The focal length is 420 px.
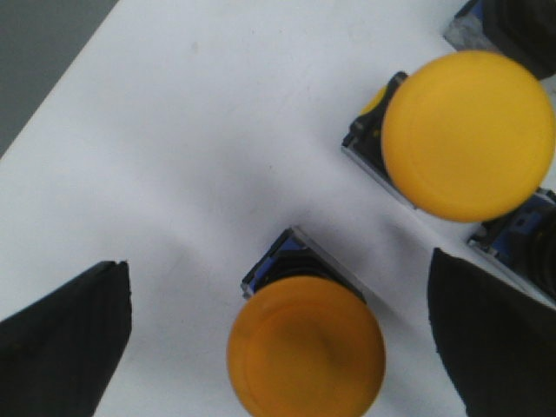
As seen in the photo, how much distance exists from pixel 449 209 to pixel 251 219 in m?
0.092

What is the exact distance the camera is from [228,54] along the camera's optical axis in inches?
6.79

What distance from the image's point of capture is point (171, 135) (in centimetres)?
17.5

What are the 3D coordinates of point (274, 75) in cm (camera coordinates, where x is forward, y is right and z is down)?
(17.2, -0.2, -4.6)

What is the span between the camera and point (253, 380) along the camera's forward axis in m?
0.102

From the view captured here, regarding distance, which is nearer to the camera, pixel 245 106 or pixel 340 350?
pixel 340 350

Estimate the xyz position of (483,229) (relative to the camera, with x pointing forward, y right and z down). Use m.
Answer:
(0.170, 0.081, 0.016)

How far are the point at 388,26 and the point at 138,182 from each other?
0.119 metres

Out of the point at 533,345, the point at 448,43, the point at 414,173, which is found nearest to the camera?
the point at 533,345

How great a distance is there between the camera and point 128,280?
0.330 ft

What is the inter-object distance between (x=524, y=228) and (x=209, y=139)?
0.390 ft

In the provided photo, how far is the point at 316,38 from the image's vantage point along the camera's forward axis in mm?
171

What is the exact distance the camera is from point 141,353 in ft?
0.588

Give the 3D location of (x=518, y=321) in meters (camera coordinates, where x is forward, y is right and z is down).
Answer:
(0.073, 0.041, 0.022)

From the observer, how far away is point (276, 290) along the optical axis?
0.339 feet

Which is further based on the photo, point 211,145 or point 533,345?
point 211,145

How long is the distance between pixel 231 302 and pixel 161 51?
107mm

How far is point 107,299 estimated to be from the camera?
90mm

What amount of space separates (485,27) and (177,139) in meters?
0.120

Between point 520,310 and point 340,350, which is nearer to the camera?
point 520,310

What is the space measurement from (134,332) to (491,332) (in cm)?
14.5

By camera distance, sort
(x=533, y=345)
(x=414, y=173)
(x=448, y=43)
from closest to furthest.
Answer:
(x=533, y=345) → (x=414, y=173) → (x=448, y=43)

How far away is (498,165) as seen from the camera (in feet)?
0.317
